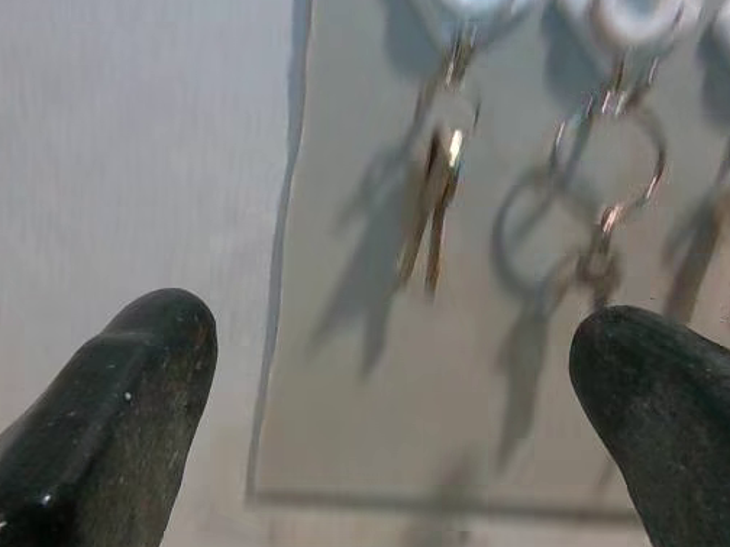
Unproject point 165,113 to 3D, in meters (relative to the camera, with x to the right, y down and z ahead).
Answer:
(-0.066, -0.053, 0.196)

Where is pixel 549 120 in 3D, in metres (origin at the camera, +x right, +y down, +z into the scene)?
(0.065, -0.054, 0.210)

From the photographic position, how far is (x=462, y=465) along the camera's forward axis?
238mm

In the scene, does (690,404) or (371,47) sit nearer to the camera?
(690,404)

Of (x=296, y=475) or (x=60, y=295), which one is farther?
(x=296, y=475)

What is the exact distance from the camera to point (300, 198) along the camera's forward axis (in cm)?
20.5

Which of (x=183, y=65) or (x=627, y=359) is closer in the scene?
(x=627, y=359)

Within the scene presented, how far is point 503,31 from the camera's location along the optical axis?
20.0cm

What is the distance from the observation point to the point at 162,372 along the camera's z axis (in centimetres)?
7.5

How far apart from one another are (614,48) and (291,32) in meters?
0.110

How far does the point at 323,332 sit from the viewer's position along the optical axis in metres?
0.217

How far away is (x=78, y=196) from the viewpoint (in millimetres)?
198

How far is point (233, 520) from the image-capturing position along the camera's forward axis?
0.231 meters

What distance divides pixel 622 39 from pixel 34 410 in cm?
20.8

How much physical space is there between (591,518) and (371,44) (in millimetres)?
214

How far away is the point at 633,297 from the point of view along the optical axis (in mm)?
230

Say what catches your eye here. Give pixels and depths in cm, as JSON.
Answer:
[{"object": "keys", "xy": [433, 196], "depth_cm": 20.8}]

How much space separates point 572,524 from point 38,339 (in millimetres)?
227
